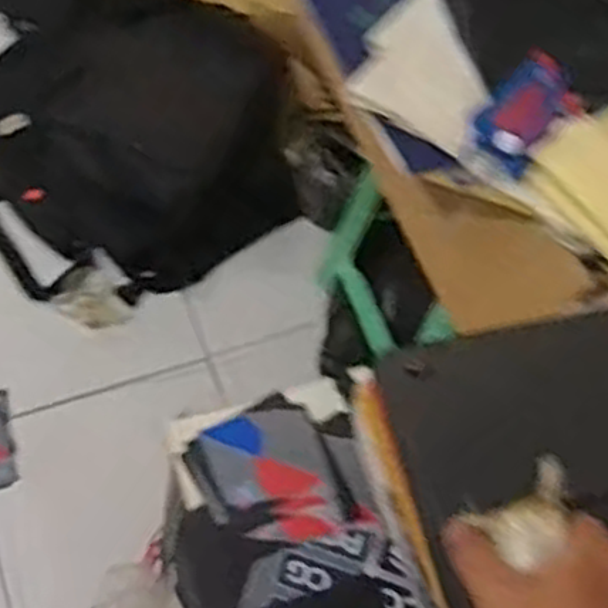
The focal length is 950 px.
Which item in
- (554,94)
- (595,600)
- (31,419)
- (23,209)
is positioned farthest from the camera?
(23,209)

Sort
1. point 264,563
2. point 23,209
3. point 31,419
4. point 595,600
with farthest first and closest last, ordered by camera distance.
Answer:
point 23,209
point 31,419
point 264,563
point 595,600

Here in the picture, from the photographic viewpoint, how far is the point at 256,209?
63.10 inches

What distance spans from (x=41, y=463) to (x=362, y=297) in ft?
1.81

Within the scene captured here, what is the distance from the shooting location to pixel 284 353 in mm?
1521

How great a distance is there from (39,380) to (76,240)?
0.24 m

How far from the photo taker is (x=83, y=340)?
4.909 feet

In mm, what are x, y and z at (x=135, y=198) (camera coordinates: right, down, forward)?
(-282, -176, 1590)

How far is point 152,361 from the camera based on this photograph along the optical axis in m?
1.50

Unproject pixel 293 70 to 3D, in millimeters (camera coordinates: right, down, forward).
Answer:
(-23, -401, 1695)

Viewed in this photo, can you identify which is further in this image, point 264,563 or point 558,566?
point 264,563

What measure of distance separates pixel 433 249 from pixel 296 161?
64.4 cm

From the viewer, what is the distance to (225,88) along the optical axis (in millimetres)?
1649

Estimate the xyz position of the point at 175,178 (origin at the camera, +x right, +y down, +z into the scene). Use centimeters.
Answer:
(-21.7, -20.9, 160.3)

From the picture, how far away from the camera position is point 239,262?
1.58 metres

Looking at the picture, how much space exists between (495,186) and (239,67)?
848 millimetres

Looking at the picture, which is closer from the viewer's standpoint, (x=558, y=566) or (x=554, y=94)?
(x=558, y=566)

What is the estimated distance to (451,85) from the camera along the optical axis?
986 millimetres

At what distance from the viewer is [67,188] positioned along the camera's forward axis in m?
1.60

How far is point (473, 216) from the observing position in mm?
968

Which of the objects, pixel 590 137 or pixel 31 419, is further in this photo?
pixel 31 419

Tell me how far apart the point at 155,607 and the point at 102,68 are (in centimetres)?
93.0

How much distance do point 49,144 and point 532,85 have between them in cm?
93.9
